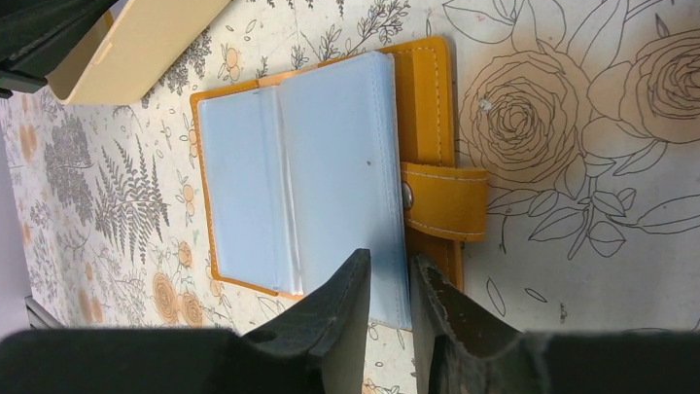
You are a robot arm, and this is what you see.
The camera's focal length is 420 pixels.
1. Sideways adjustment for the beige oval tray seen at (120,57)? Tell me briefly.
Approximately 0.14 metres left.
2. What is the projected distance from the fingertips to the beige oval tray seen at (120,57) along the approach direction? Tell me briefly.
0.11 metres.
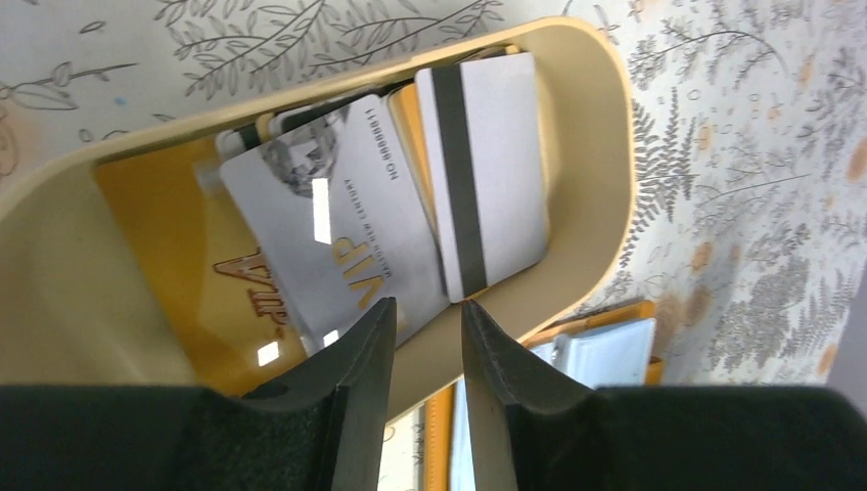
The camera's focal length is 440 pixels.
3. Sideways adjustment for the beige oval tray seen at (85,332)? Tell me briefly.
Approximately 0.09 metres left.
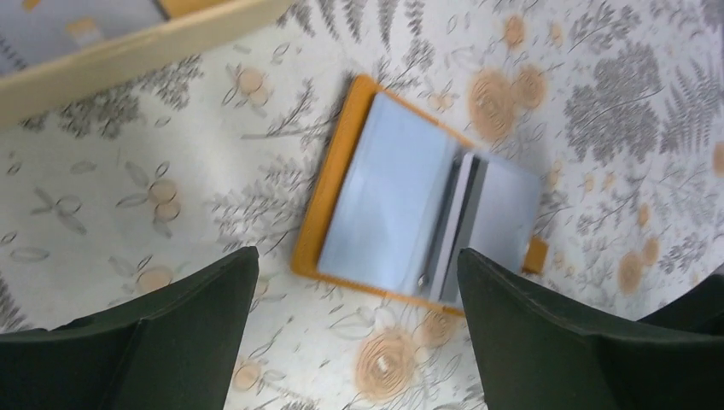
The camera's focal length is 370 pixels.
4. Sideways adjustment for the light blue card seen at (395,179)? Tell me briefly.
Approximately 0.02 metres right.
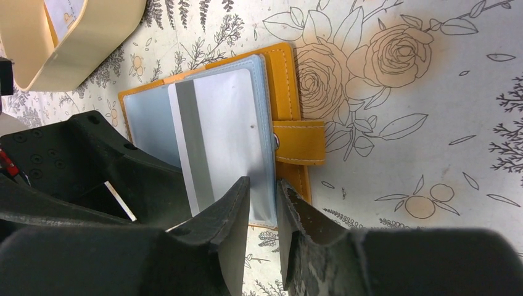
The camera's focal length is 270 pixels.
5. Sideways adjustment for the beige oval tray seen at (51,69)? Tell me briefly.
Approximately 0.17 metres left.
